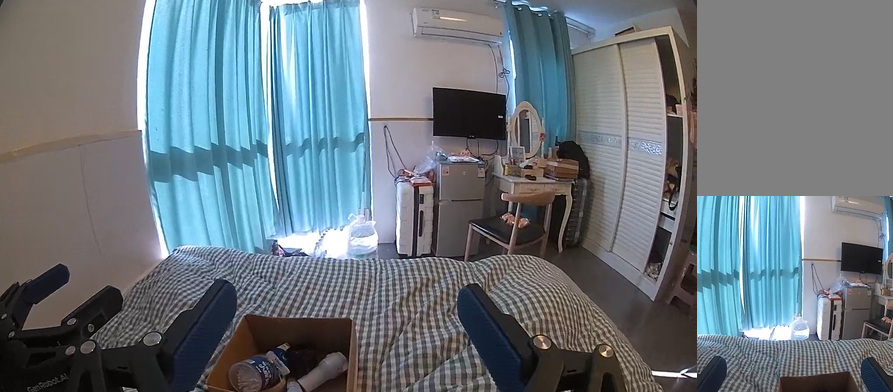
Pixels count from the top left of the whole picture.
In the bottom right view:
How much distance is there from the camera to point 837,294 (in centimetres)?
224.4

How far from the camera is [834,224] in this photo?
91.39 inches

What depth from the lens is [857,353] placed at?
0.663 meters

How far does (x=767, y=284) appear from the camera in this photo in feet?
8.234

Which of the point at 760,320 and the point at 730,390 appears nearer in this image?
the point at 730,390

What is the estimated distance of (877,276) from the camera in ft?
7.991

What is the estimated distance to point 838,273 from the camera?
2423 millimetres

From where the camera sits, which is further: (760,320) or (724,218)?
(760,320)

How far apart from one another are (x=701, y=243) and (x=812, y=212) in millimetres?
1732

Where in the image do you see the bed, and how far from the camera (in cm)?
[752, 368], 58.8 cm

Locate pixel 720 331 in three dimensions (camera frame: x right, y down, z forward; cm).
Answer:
(-79.6, 38.7, 159.1)

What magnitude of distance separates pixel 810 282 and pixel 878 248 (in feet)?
4.111

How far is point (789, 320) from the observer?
2637 mm

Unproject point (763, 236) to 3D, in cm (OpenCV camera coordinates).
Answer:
(-47.9, -90.2, 239.9)

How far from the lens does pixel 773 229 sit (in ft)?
7.839

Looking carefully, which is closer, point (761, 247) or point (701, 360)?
point (701, 360)

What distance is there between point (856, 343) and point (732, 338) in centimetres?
67.4

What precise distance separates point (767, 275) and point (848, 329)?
143.5 cm
